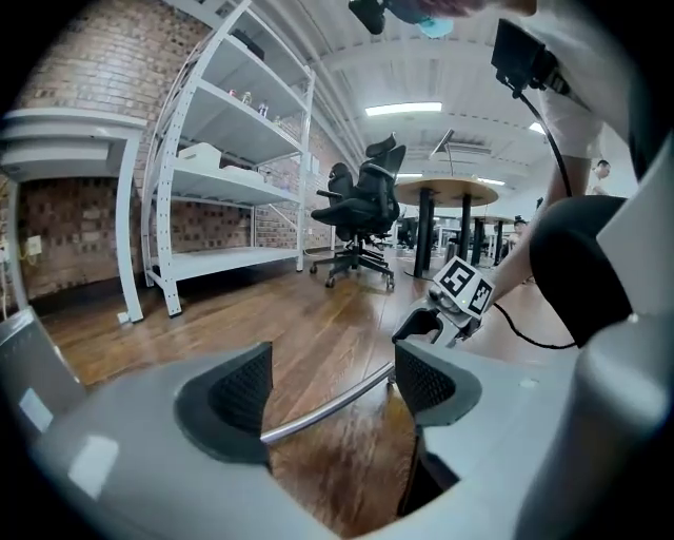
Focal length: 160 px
Question: which is deeper the surface at 269,257 or the surface at 376,320
Options: the surface at 269,257 | the surface at 376,320
Answer: the surface at 269,257

Question: which is deeper the surface at 306,317 or the surface at 206,224
Options: the surface at 206,224 | the surface at 306,317
Answer: the surface at 206,224

Question: which is deeper the surface at 193,238 or the surface at 461,309
Options: the surface at 461,309 | the surface at 193,238
Answer: the surface at 193,238

Question: From the camera, how far is the surface at 333,140?
Options: 2.83 metres | 5.00 metres | 1.61 metres | 0.91 metres
Answer: 2.83 metres

